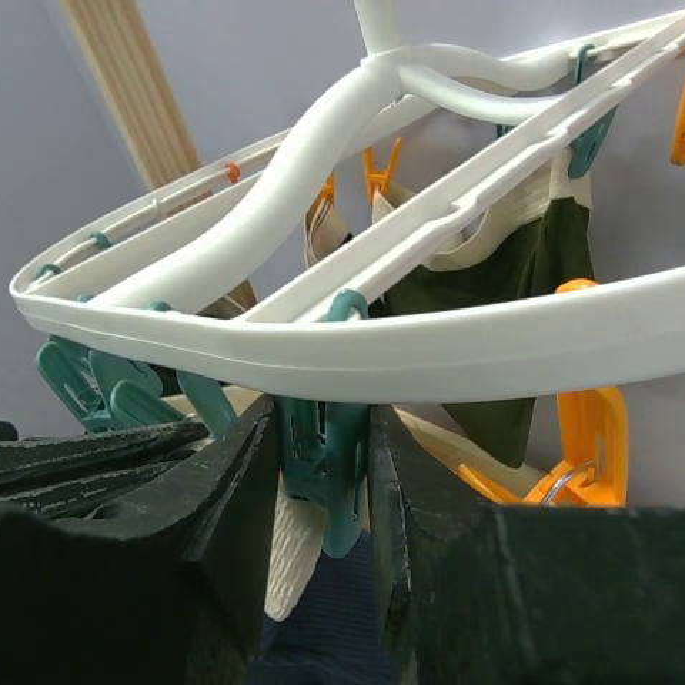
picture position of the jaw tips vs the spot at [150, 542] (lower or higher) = higher
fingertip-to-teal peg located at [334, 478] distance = 2.0 cm
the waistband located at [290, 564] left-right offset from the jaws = 0.9 cm left
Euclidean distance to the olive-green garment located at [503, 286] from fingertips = 32.6 cm
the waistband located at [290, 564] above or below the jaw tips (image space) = below
